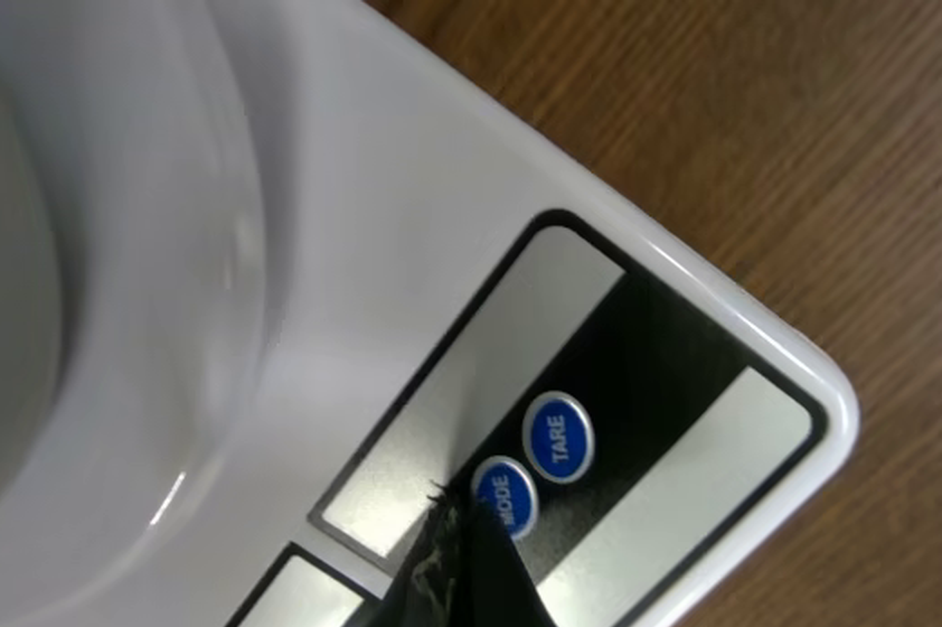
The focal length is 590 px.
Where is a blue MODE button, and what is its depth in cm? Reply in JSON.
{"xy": [503, 494], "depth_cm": 9.7}
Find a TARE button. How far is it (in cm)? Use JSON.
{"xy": [555, 436], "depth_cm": 9.3}
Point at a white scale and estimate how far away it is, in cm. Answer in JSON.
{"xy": [655, 290], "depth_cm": 8.6}
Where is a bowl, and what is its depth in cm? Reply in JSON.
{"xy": [60, 271], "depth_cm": 8.1}
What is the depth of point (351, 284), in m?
0.092
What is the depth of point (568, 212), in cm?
8.5
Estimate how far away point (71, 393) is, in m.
0.085
